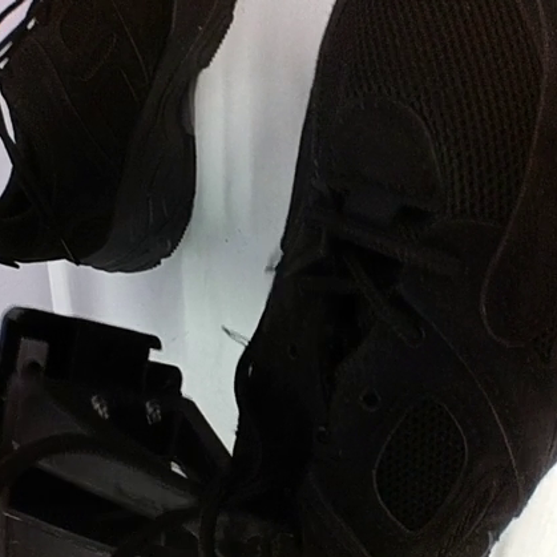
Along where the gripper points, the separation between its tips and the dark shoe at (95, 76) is 16 centimetres.
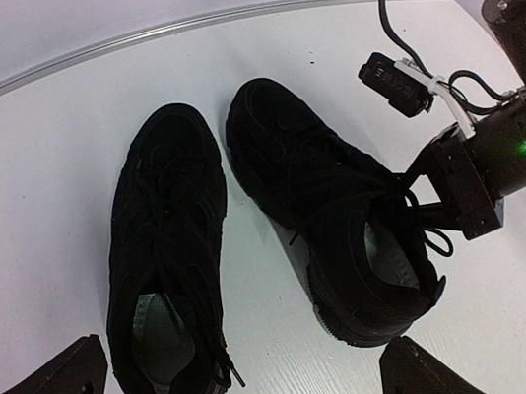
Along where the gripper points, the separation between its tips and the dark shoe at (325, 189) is 17 centimetres.
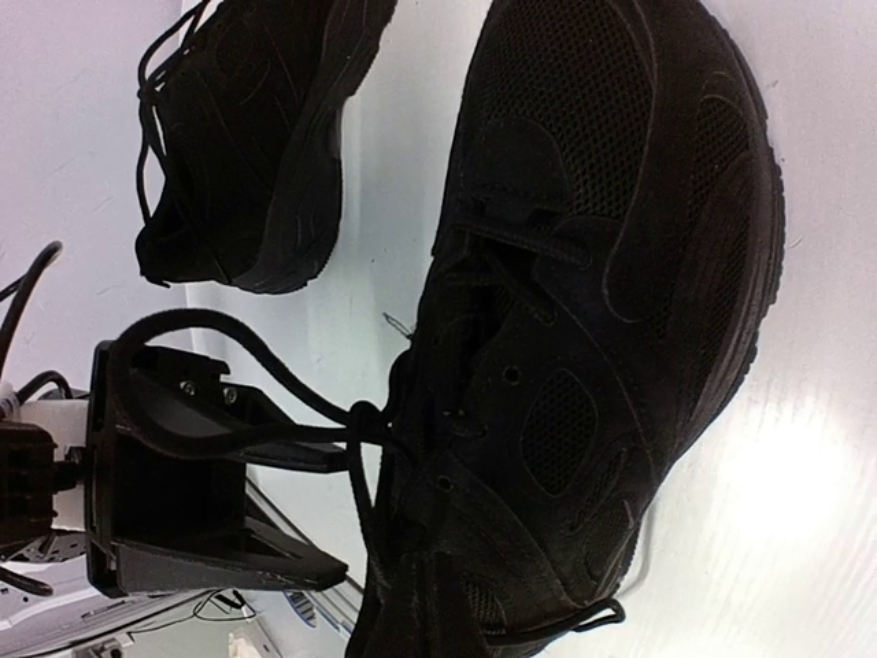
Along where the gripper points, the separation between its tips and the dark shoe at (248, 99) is 17 centimetres.
